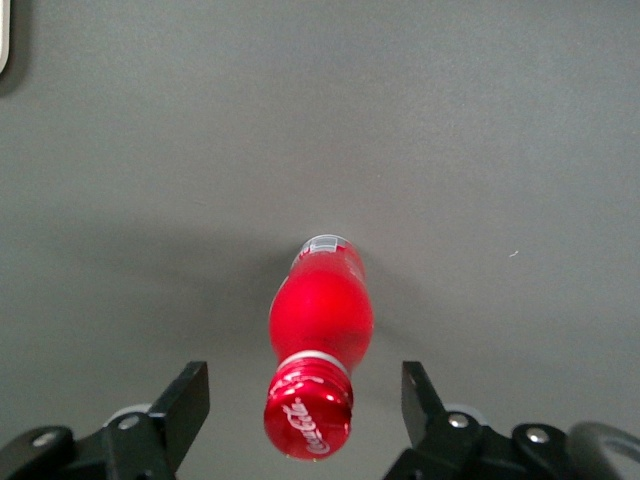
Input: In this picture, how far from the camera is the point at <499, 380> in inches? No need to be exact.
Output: 12 inches.
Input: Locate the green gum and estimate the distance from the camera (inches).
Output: I can't spot any green gum.
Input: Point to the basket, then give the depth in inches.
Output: I don't see any basket in this image.
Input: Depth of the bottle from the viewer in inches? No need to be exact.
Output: 7 inches.
